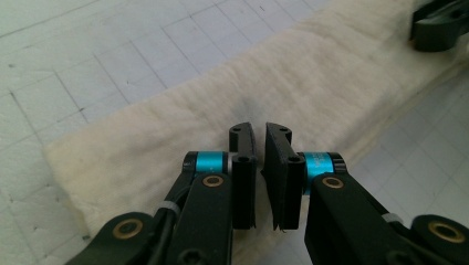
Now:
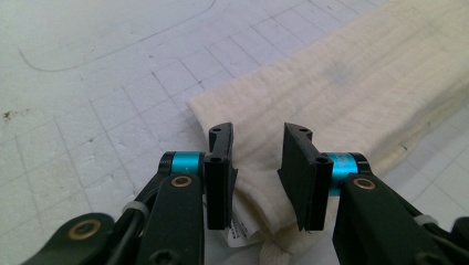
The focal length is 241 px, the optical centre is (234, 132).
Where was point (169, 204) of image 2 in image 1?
on the gripper
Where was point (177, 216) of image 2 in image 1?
on the gripper
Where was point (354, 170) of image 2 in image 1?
on the gripper
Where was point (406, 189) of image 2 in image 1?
hidden
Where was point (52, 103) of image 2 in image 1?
out of view
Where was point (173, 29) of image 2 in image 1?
[51, 23]
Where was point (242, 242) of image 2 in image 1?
out of view
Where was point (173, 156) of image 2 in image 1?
on the gripper
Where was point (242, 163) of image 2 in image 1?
hidden
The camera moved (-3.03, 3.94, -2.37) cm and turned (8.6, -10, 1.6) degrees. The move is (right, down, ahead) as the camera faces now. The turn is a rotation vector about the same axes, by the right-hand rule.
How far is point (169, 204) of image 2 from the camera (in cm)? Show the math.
Same point in image 1: it moves with the camera, so can't triangulate
Estimated depth ≈ 5.9 cm
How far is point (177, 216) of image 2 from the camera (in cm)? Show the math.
Same point in image 1: it moves with the camera, so can't triangulate
Estimated depth ≈ 5.5 cm
